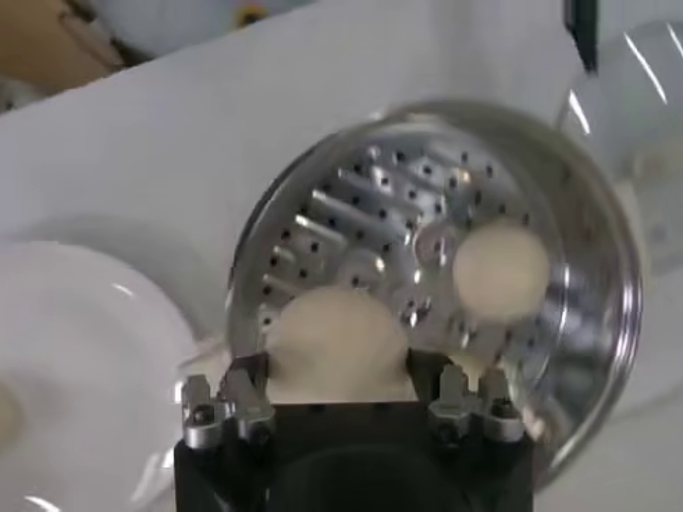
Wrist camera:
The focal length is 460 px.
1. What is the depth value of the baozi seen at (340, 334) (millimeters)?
227 millimeters
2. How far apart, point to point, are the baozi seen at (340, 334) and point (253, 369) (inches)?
1.9 inches
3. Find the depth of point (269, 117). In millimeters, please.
475 millimeters
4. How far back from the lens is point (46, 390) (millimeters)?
465 millimeters
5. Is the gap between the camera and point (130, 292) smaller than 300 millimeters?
no
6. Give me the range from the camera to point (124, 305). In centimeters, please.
46.5 centimeters
